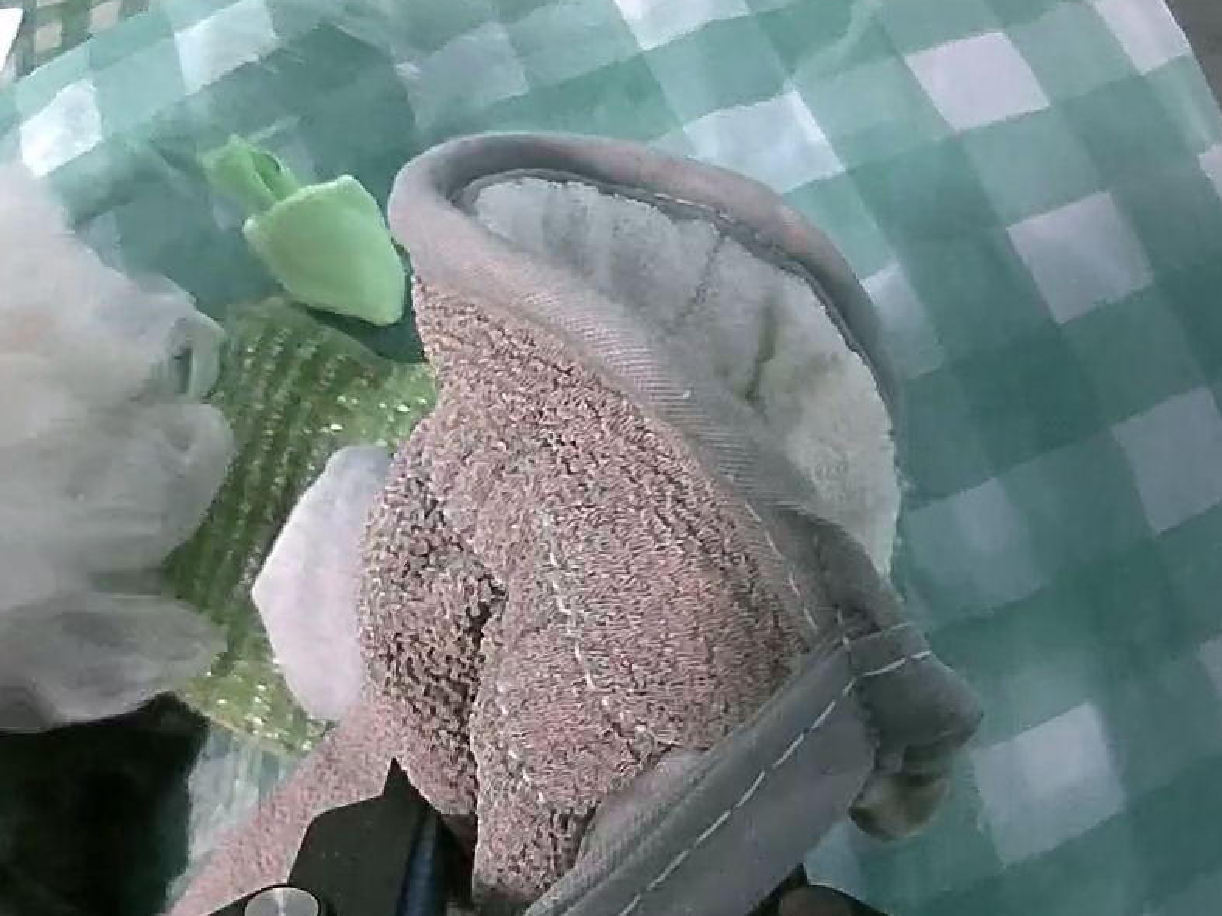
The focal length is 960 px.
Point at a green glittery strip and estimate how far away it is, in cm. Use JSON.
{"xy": [303, 392], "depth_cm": 24.8}
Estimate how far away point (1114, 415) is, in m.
0.215
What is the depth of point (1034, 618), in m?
0.211
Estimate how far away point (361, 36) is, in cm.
27.9
